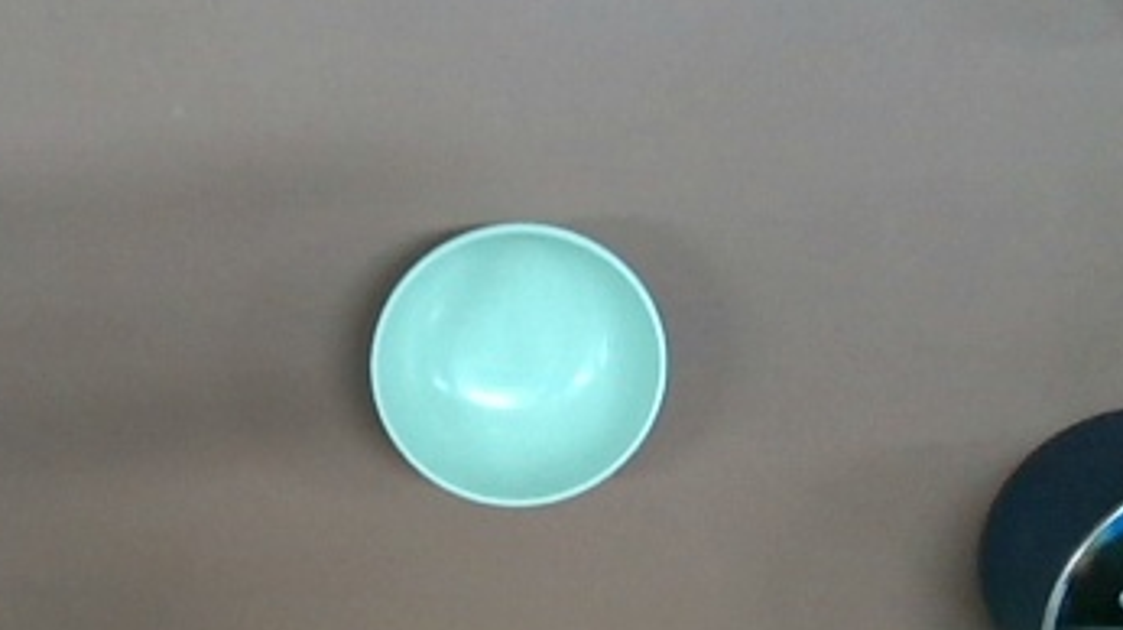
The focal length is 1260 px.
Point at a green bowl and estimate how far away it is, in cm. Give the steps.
Pixel: (517, 365)
Opposite edges: (371, 365), (663, 365)
Apparent size = 663 - 371 = 292 px
Physical size: about 13.9 cm
Depth = focal length * physical size / apparent size = 1260 * 13.9 / 292 = 60.0 cm
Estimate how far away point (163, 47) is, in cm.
58.6
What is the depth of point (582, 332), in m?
0.617
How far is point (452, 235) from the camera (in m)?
0.609
